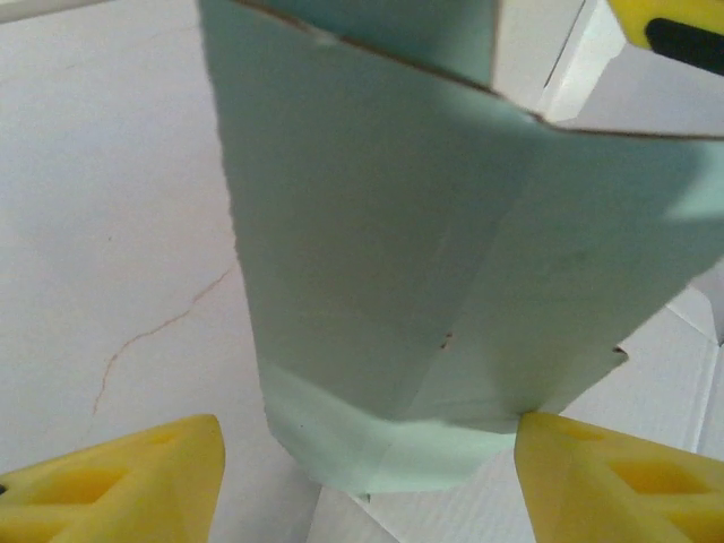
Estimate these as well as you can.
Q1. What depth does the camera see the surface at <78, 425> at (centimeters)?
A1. 18.8 cm

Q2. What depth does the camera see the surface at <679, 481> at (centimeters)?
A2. 6.7 cm

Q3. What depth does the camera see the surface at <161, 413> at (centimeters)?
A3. 19.4 cm

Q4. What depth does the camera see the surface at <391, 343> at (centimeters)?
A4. 7.3 cm

